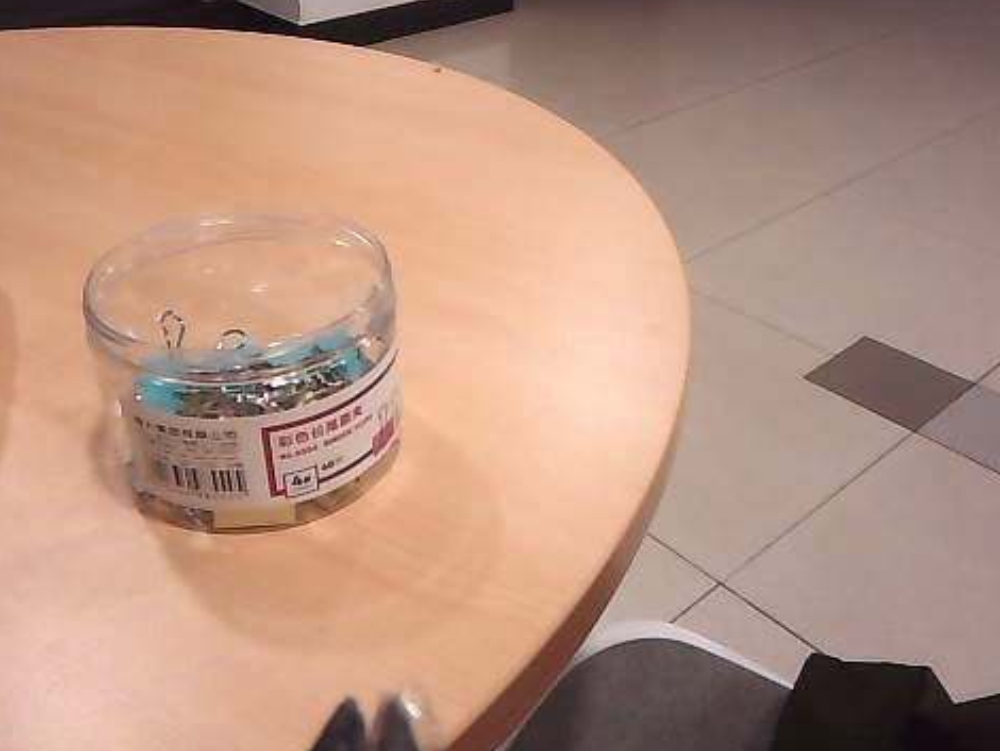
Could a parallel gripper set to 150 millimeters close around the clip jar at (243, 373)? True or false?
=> true
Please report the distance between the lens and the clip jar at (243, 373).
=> roughly 280 millimeters
